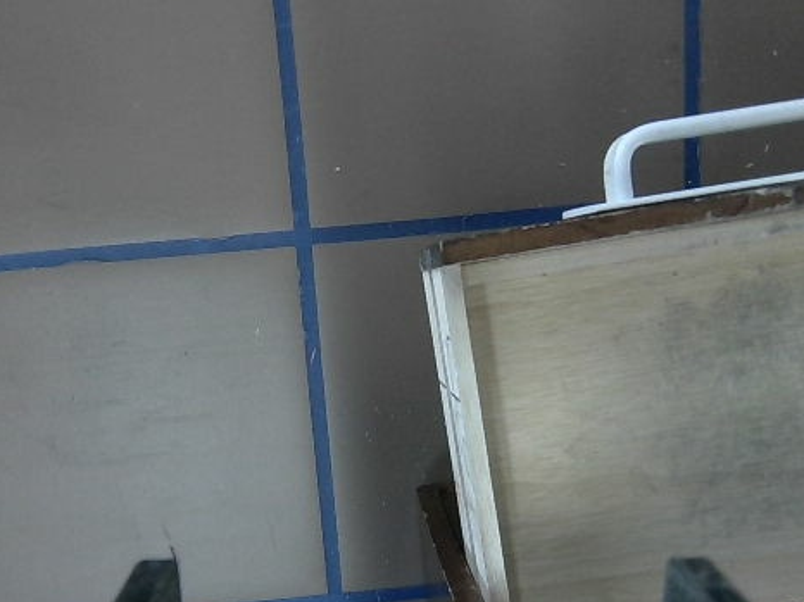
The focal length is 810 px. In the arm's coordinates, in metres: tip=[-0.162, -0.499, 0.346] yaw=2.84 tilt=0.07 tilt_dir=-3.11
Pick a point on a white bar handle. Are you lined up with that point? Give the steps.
White bar handle: at (685, 131)
Going straight down, the gripper lands at: (359, 332)
Offset right in the image ≈ 0.133 m
Offset up in the image ≈ 0.101 m
Image right, in the arm's axes = (cos(yaw), sin(yaw)) = (cos(2.84), sin(2.84)) = (-0.955, 0.297)
Image up, in the arm's axes = (-sin(yaw), cos(yaw)) = (-0.297, -0.955)
Move = offset right × image right + offset up × image up = 0.133 × (-0.955, 0.297) + 0.101 × (-0.297, -0.955) = (-0.157, -0.057) m
New position = tip + move = (-0.162, -0.499) + (-0.157, -0.057) = (-0.319, -0.556) m
Distance to move = √((-0.157)² + (-0.057)²) = 0.167 m
Lined up (within 0.02 m)? 0.167 ≥ 0.02, so no
